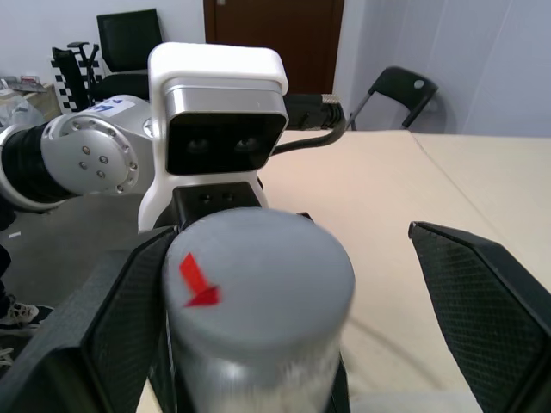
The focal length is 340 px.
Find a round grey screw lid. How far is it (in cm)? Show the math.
Position in the image: (259, 272)
Opposite edges: (164, 289), (353, 273)
Size in the image = √((353 - 164)² + (289 - 273)²) = 190 px
Actual size ≈ 4.5 cm
Distance from the camera = focal length × actual size / size in the image = 340 × 4.5 / 190 = 8.1 cm
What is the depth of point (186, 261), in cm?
8.2
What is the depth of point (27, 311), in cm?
99.3
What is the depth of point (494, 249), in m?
0.07
